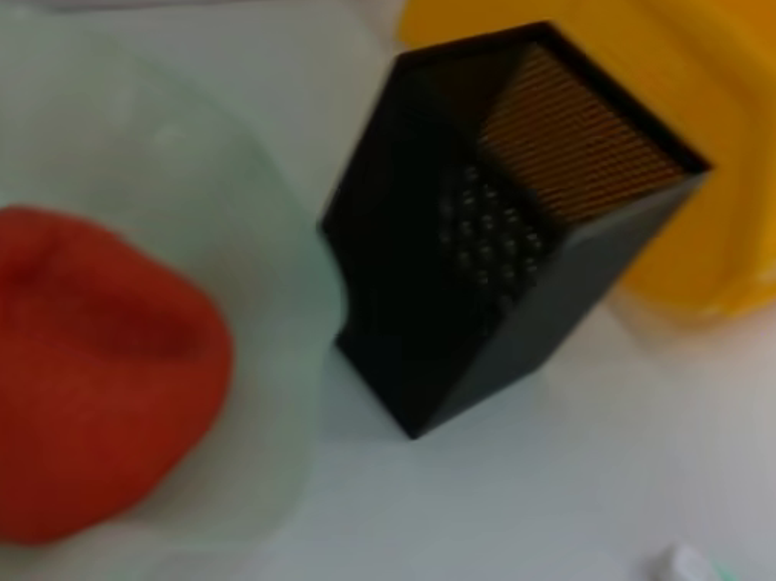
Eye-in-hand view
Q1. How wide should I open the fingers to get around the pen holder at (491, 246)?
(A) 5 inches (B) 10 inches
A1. (A)

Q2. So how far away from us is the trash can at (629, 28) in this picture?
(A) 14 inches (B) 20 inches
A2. (A)

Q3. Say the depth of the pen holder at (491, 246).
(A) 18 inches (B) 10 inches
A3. (B)

